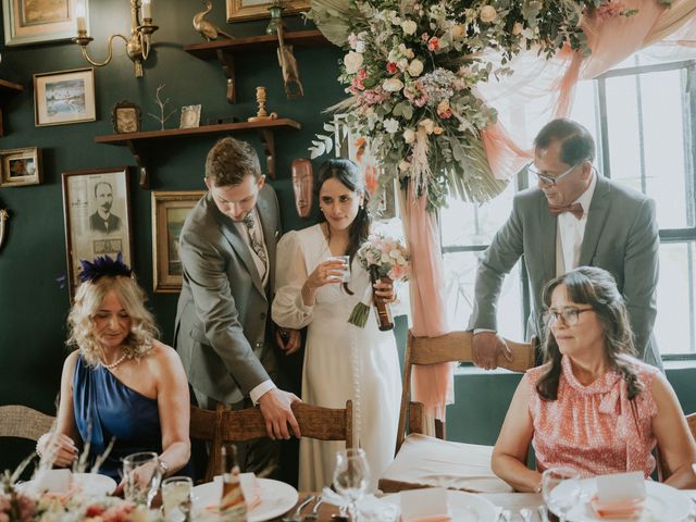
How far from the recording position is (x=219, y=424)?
8.43 ft

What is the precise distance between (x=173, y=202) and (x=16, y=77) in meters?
1.14

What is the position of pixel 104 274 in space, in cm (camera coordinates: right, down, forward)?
(-88, 5, 275)

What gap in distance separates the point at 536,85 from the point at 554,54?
0.14 metres

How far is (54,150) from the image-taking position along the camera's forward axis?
401 cm

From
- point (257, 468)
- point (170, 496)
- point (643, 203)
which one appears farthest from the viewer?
point (257, 468)

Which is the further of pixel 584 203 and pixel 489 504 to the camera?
pixel 584 203

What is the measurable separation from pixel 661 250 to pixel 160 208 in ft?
7.98

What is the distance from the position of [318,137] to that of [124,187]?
114 cm

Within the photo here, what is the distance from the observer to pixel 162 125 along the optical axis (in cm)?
379

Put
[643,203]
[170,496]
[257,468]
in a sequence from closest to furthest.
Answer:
[170,496], [643,203], [257,468]

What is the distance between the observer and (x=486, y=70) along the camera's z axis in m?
2.93

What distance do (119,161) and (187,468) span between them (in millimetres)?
1819

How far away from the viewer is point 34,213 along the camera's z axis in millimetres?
4055

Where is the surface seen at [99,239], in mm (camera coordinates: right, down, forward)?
(-1277, -109, 3926)

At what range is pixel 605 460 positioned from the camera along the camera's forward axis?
2.27 metres

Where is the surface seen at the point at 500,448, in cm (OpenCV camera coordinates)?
(48, 59, 240)

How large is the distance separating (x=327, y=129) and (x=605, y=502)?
2026mm

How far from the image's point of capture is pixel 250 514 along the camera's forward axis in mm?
1892

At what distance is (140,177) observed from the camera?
12.6ft

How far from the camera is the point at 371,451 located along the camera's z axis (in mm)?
3299

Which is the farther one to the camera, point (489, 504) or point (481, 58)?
point (481, 58)

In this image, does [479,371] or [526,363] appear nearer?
[526,363]
